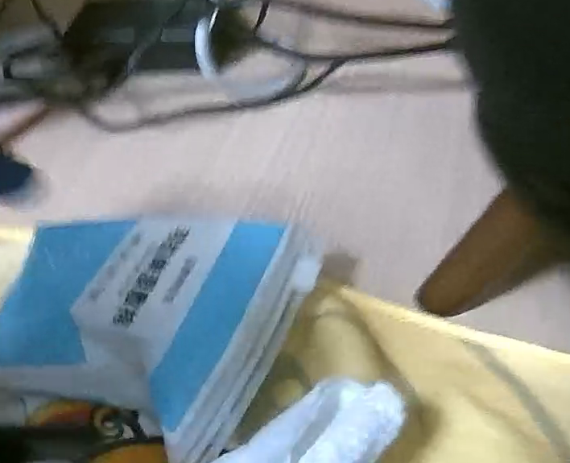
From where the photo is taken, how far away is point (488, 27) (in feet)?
0.532

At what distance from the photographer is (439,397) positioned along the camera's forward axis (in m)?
0.195

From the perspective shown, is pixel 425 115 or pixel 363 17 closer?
pixel 363 17

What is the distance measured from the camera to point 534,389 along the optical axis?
193mm

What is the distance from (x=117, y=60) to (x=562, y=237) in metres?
0.312

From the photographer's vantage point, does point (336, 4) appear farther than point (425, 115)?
Yes

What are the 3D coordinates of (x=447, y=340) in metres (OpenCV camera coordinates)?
(0.060, 0.038, 0.211)

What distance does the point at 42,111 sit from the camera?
384 mm

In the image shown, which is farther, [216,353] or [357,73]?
[357,73]

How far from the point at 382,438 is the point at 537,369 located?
8.0 cm

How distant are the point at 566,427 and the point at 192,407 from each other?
125 mm

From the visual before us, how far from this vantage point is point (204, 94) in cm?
37.3

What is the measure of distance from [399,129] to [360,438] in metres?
0.211

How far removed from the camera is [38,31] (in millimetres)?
438

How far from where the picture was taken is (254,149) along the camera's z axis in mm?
322

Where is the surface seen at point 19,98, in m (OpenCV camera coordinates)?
(-0.182, -0.101, 0.389)

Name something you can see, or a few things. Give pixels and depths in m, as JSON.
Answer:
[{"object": "yellow towel", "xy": [493, 401], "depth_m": 0.191}, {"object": "white cloth", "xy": [291, 457], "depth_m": 0.142}]

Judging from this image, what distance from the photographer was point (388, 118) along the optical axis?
33.0 cm
